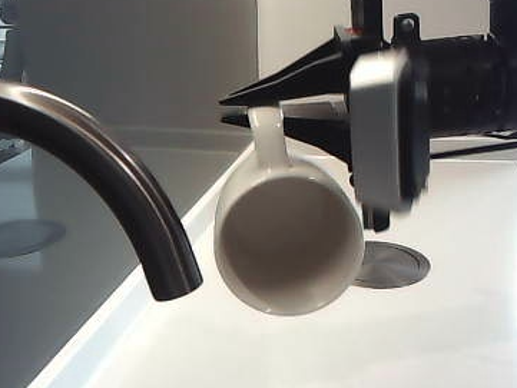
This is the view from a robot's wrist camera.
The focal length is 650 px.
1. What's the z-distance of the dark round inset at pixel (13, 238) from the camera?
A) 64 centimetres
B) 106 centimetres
A)
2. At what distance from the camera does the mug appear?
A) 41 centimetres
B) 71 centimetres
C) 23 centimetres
A)
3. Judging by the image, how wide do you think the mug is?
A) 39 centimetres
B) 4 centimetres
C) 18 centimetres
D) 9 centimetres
D)
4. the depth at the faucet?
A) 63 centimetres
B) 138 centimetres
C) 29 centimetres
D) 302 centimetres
C)
